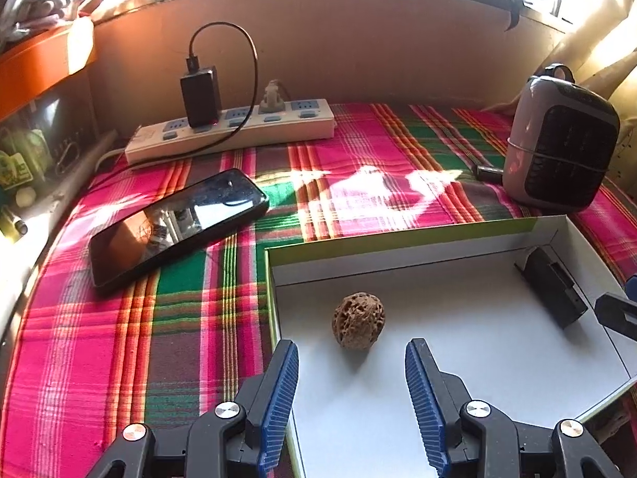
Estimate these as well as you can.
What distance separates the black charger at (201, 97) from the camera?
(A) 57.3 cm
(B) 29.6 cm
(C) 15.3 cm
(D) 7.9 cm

B

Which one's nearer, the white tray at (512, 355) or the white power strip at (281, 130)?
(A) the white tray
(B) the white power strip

A

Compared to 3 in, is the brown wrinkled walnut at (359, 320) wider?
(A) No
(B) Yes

A

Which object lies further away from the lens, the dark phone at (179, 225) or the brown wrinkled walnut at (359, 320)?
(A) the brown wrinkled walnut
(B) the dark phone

B

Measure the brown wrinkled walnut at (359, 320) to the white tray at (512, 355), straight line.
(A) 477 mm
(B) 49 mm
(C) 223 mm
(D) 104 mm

D

